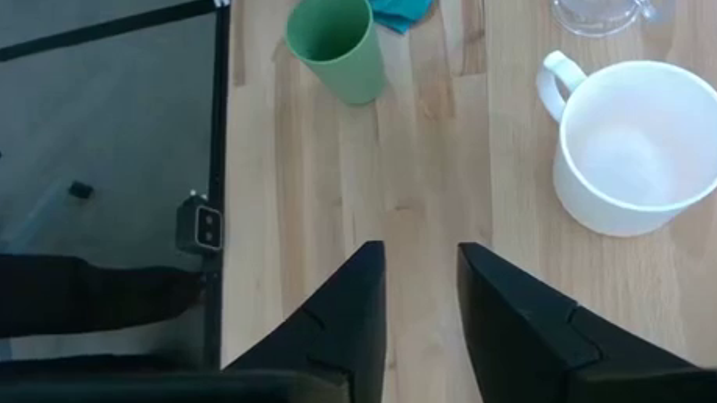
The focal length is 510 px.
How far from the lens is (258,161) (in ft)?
1.966

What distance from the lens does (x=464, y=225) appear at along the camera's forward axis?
0.515m

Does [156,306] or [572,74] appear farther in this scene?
[156,306]

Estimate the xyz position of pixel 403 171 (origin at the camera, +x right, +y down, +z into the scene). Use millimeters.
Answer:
(50, -33, 548)

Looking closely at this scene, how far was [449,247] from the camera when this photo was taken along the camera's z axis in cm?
51.4

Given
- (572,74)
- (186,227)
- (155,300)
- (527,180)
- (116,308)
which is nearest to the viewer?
(572,74)

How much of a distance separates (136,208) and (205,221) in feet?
4.022

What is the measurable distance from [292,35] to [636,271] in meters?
0.358

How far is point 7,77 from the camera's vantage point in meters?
1.989

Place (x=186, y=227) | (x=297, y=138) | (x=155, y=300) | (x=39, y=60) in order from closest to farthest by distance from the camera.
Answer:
(x=186, y=227) → (x=297, y=138) → (x=155, y=300) → (x=39, y=60)

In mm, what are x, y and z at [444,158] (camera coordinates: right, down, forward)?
(92, -46, 539)

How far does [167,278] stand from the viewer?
1.369 m

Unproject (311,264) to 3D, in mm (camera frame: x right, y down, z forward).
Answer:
(-49, 67, 549)

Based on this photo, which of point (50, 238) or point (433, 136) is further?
point (50, 238)

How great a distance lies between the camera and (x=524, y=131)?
0.371 m

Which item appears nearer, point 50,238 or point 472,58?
point 472,58

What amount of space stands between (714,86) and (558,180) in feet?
0.456

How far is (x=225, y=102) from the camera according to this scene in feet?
2.117

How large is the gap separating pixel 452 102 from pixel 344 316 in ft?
1.667

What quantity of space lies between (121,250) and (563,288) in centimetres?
156.4

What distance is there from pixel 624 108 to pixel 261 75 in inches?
17.78

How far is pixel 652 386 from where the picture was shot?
4.8 cm

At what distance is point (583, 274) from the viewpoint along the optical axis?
13.21 inches
